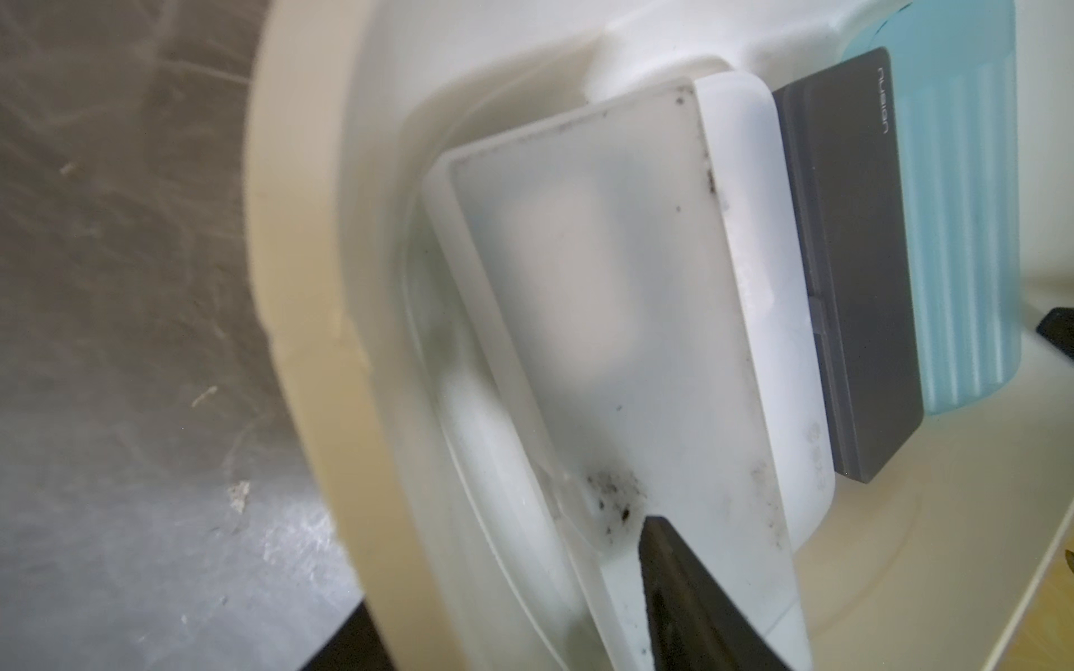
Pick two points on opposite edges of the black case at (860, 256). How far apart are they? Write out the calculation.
Real span ≈ 18.5 cm
Opposite edges: (830, 68), (893, 454)
Span in the image = √((893 - 830)² + (454 - 68)²) = 391 px
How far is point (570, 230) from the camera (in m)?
0.087
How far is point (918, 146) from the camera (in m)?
0.195
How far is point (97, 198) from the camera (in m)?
0.090
